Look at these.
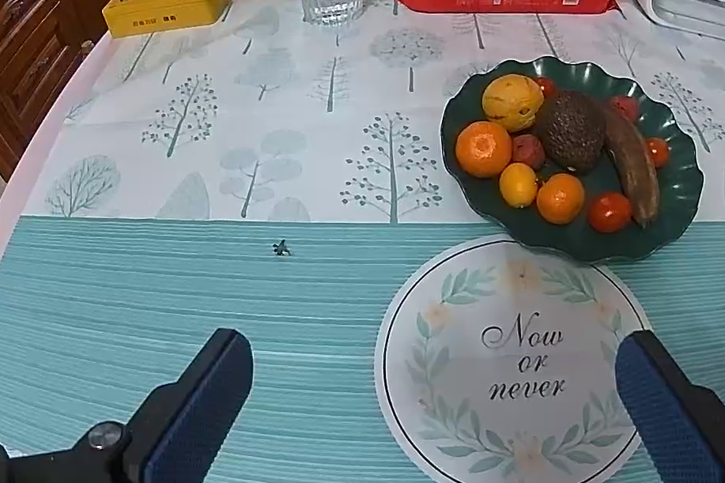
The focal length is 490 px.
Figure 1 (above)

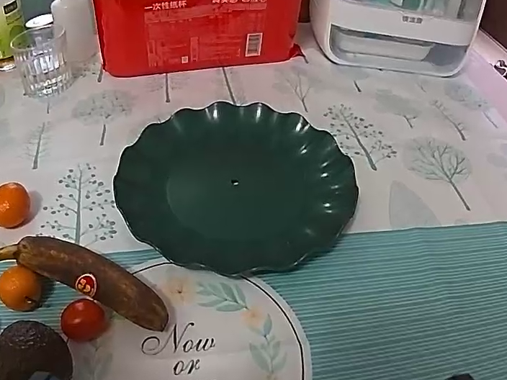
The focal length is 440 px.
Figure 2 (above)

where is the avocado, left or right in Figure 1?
right

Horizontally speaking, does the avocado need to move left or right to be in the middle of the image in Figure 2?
right

